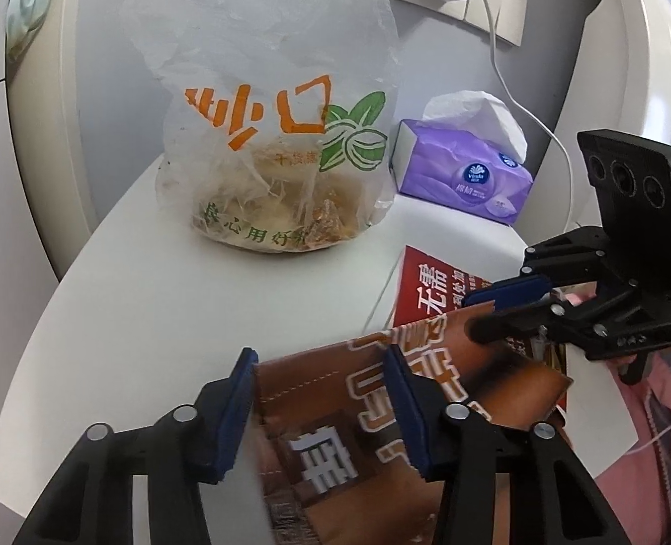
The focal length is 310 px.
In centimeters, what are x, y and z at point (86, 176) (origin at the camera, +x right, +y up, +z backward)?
(-29.6, 11.8, -26.9)

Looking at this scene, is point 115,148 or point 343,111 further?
point 115,148

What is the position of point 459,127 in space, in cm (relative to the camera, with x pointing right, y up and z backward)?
(12.4, 14.4, -26.7)

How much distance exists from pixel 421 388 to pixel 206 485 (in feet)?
0.271

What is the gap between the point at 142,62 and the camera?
215 mm

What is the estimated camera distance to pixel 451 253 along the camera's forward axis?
22.7cm

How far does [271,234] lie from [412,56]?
0.267 m

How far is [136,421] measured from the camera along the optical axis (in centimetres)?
9.4

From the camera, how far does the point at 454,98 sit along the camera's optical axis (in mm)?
252

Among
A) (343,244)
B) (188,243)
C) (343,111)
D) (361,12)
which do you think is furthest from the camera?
(343,244)

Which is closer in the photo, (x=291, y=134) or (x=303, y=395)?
(x=303, y=395)

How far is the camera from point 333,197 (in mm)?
169

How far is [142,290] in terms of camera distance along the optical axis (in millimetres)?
144

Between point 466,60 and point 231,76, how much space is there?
0.296m

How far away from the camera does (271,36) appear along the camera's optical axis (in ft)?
0.390

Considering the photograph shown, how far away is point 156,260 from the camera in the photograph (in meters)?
0.163

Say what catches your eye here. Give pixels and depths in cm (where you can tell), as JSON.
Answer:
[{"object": "white table", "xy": [120, 311], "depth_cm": 13.0}, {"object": "brown bag", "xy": [363, 432], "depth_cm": 10.8}, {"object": "white cable", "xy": [503, 80]}, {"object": "socket", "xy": [452, 8]}]

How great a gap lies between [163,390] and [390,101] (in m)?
0.176
